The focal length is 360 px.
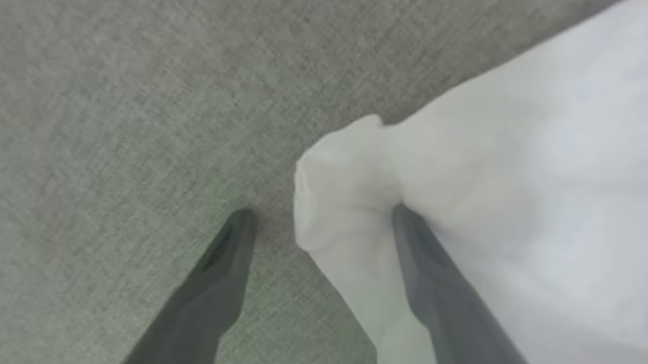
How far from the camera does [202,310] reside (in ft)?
0.245

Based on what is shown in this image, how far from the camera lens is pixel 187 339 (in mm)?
70

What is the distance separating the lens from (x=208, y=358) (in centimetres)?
7.5

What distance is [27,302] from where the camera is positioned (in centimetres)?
10.9

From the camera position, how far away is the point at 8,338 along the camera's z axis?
115 millimetres
